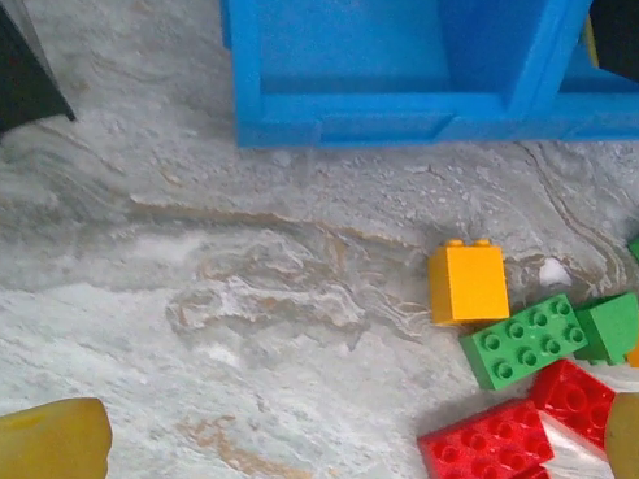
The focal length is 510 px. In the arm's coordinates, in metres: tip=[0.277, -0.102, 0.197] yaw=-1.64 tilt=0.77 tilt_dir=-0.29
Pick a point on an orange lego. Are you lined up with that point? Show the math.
Orange lego: pixel (466, 278)
Spot straight below the gripper: (283, 403)
Gap right in the image ≈ 0.091 m
Gap up in the image ≈ 0.063 m
Image right, in the arm's axes = (cos(yaw), sin(yaw)) = (cos(-1.64), sin(-1.64)) = (-0.069, -0.998)
Image up, in the arm's axes = (-sin(yaw), cos(yaw)) = (0.998, -0.069)
Move = gap right × image right + gap up × image up = 0.091 × (-0.069, -0.998) + 0.063 × (0.998, -0.069) = (0.057, -0.095) m
New position = tip + move = (0.277, -0.102) + (0.057, -0.095) = (0.334, -0.197) m
Distance to move = √(0.057² + (-0.095)²) = 0.111 m
Lined up (within 0.02 m)? 0.111 ≥ 0.02, so no
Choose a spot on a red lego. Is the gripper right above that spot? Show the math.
Red lego: pixel (485, 449)
Spot straight below the gripper: (283, 403)
Gap right in the image ≈ 0.101 m
Gap up in the image ≈ -0.022 m
Image right, in the arm's axes = (cos(yaw), sin(yaw)) = (cos(-1.64), sin(-1.64)) = (-0.069, -0.998)
Image up, in the arm's axes = (-sin(yaw), cos(yaw)) = (0.998, -0.069)
Move = gap right × image right + gap up × image up = 0.101 × (-0.069, -0.998) + (-0.022) × (0.998, -0.069) = (-0.029, -0.099) m
New position = tip + move = (0.277, -0.102) + (-0.029, -0.099) = (0.248, -0.201) m
Distance to move = √((-0.029)² + (-0.099)²) = 0.103 m
Lined up (within 0.02 m)? 0.103 ≥ 0.02, so no
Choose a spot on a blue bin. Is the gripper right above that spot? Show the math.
Blue bin: pixel (374, 31)
Spot straight below the gripper: (283, 403)
Gap right in the image ≈ 0.049 m
Gap up in the image ≈ 0.228 m
Image right, in the arm's axes = (cos(yaw), sin(yaw)) = (cos(-1.64), sin(-1.64)) = (-0.069, -0.998)
Image up, in the arm's axes = (-sin(yaw), cos(yaw)) = (0.998, -0.069)
Move = gap right × image right + gap up × image up = 0.049 × (-0.069, -0.998) + 0.228 × (0.998, -0.069) = (0.224, -0.065) m
New position = tip + move = (0.277, -0.102) + (0.224, -0.065) = (0.501, -0.167) m
Distance to move = √(0.224² + (-0.065)²) = 0.233 m
Lined up (within 0.02 m)? 0.233 ≥ 0.02, so no
